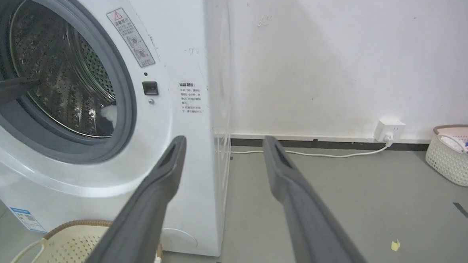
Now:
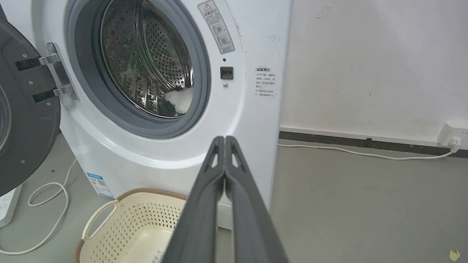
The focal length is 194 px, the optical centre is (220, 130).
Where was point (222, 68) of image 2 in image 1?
[144, 83]
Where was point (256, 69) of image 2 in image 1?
[179, 84]
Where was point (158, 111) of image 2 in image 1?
[96, 129]
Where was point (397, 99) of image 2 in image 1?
[336, 102]
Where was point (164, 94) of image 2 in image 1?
[101, 109]
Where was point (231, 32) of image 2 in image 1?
[147, 44]
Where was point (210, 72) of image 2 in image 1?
[132, 87]
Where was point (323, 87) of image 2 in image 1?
[270, 93]
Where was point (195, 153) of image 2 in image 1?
[131, 177]
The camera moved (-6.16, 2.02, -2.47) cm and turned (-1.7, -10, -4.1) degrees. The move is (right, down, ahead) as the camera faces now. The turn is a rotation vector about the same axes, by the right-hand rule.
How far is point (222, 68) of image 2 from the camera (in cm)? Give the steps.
Same point in image 1: (144, 83)
Lens distortion: small
With the camera's turn undone = (144, 83) rotated by (1.7, 10, 4.1) degrees = (184, 75)
Parallax in x = 184 - 222 = -38 px
Pixels from centre = 184 - 220 = -36 px
Depth = (focal length * move right - pixels from centre * move ahead) / parallax = (194 * (-6.16) - (-36) * (-2.47)) / (-38) = (-1195.04 - 88.92) / (-38) = -1283.96 / (-38) = 33.8 cm
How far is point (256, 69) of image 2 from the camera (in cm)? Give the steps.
Same point in image 1: (179, 84)
Lens distortion: small
With the camera's turn undone = (179, 84) rotated by (1.7, 10, 4.1) degrees = (217, 77)
Parallax in x = 217 - 256 = -39 px
Pixels from centre = 217 - 220 = -3 px
Depth = (focal length * move right - pixels from centre * move ahead) / parallax = (194 * (-6.16) - (-3) * (-2.47)) / (-39) = (-1195.04 - 7.41) / (-39) = -1202.45 / (-39) = 30.8 cm
